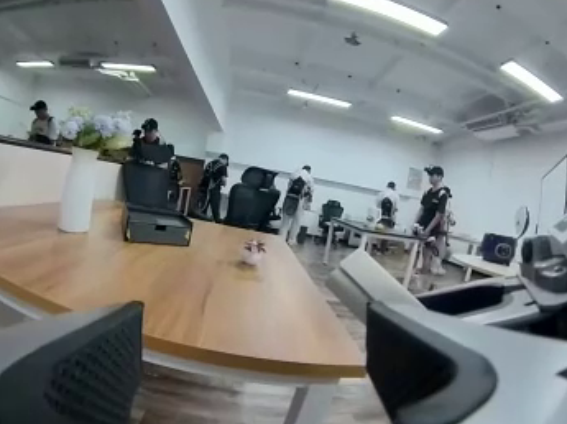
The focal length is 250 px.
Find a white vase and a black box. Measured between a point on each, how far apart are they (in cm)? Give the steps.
White vase: pixel (76, 204), depth ≈ 59.0 cm
Black box: pixel (145, 225), depth ≈ 67.5 cm
Offset in the image plane ≈ 18.3 cm
Depth offset = 67.5 − 59.0 = 8.5 cm
Distance = √(offset in the image plane² + depth offset²) = √(18.3² + 8.5²) = 20.2 cm
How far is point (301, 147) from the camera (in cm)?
535.1
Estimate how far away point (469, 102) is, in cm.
398.3
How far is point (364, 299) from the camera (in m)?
0.159
